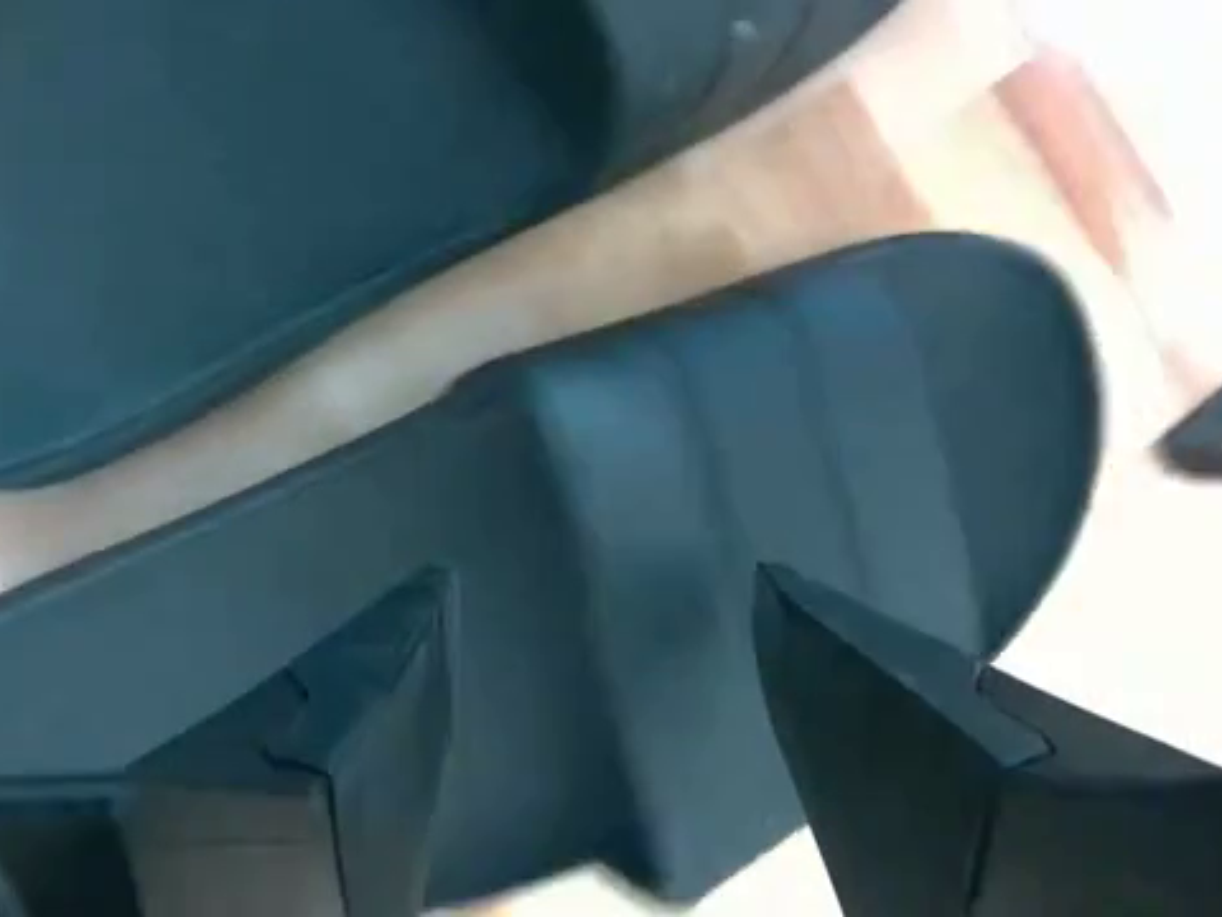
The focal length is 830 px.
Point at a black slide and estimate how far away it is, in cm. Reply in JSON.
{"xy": [673, 436], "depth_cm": 13.4}
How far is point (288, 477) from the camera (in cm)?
16.0
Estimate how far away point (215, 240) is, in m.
0.157
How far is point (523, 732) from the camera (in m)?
0.157
